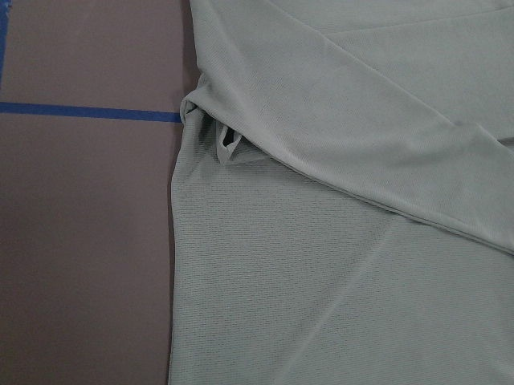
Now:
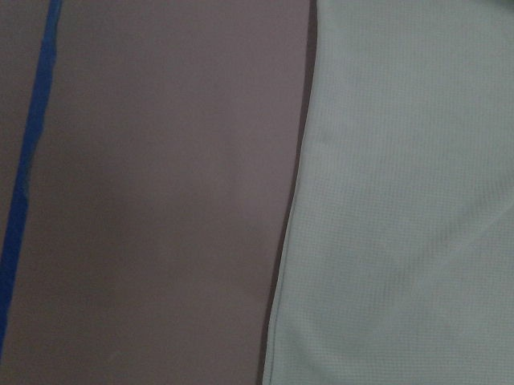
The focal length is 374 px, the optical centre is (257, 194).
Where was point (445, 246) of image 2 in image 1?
[281, 357]
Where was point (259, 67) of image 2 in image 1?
[135, 256]
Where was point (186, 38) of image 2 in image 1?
[79, 244]
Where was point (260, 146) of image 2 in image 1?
[142, 312]
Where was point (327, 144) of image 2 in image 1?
[190, 302]
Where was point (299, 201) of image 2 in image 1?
[175, 348]
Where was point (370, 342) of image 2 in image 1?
out of view
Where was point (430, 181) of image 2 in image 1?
[265, 313]
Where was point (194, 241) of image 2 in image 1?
out of view
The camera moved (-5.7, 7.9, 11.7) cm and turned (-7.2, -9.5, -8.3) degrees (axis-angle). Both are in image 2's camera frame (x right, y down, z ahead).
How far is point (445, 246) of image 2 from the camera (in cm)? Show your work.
In image 1: (281, 357)
Lens distortion: small
With the camera's turn undone = (281, 357) rotated by (7.2, 9.5, 8.3) degrees = (322, 312)
Shift in x = 322 − 445 = -123 px
Pixels from centre = 322 − 257 = 65 px
Depth = (focal length × move right − pixels from centre × move ahead) / shift = (374 × (-5.7) − 65 × 11.7) / (-123) = (-2131.8 − 760.5) / (-123) = -2892.3 / (-123) = 23.5 cm
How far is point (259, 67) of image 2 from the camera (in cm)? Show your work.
In image 1: (135, 256)
Lens distortion: small
With the camera's turn undone = (135, 256) rotated by (7.2, 9.5, 8.3) degrees = (198, 194)
Shift in y = 194 − 67 = 127 px
Pixels from centre = 194 − 194 = 0 px
Depth = (focal length × move down − pixels from centre × move ahead) / shift = (374 × 7.9 − 0 × 11.7) / 127 = (2954.6 − 0) / 127 = 2954.6 / 127 = 23.3 cm
